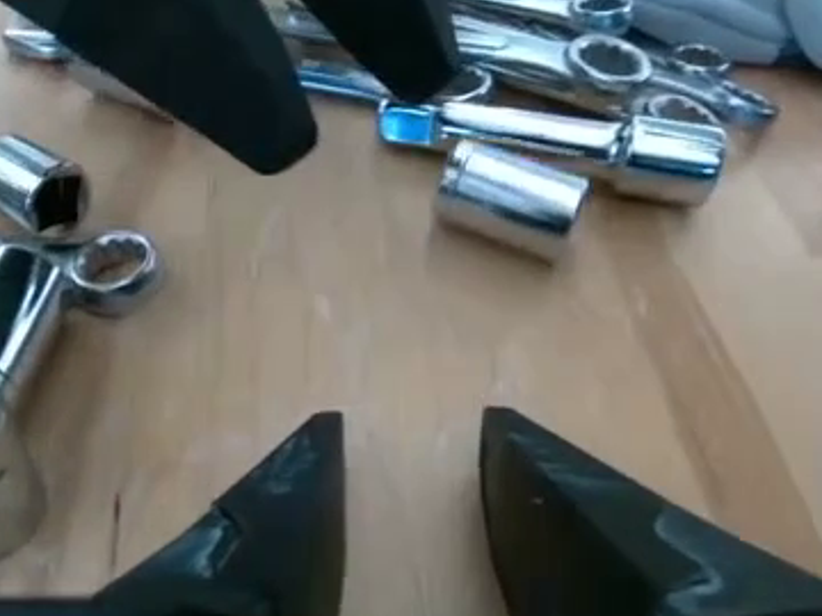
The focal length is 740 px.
### If someone named the wrong side of the small socket at (x=23, y=179) for the short chrome socket at (x=508, y=192) from the camera's view, which side would the error say: right or left?
left

### Is it wrong to say that the small socket at (x=23, y=179) sits left of the short chrome socket at (x=508, y=192) from the camera's point of view?
no

